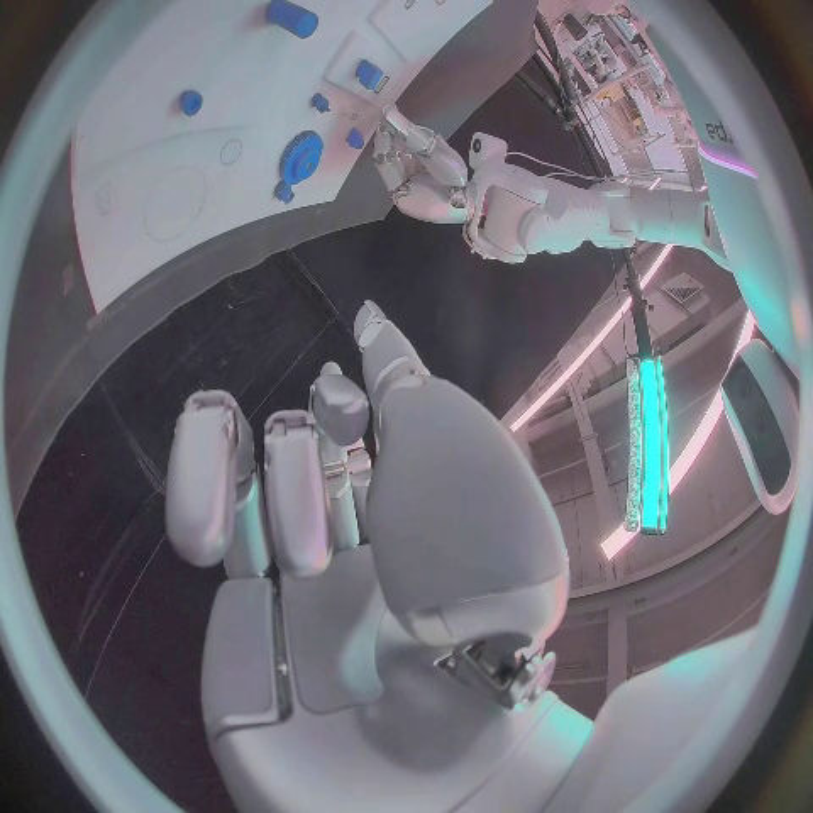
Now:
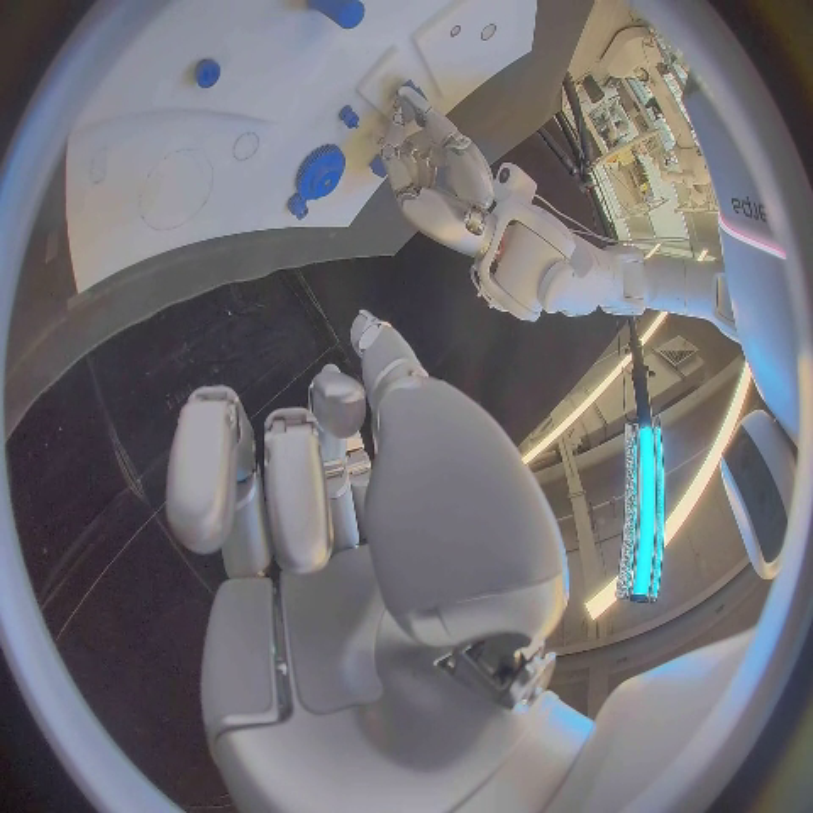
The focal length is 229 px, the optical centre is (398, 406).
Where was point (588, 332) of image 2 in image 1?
[587, 272]
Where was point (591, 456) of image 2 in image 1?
[602, 398]
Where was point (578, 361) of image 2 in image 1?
[579, 302]
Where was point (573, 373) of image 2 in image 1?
[575, 314]
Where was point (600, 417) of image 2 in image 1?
[608, 358]
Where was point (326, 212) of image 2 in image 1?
[310, 192]
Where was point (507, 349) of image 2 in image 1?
[506, 297]
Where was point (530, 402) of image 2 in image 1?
[534, 347]
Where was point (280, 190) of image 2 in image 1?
[266, 182]
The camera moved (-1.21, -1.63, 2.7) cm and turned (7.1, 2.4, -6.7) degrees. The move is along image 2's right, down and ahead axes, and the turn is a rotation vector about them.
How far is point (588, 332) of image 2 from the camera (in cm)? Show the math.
Match in image 1: (587, 272)
Lens distortion: too large to triangulate
Depth ≈ 106.0 cm
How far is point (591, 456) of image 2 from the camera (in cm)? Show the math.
Match in image 1: (602, 398)
Lens distortion: too large to triangulate
Depth ≈ 232.2 cm
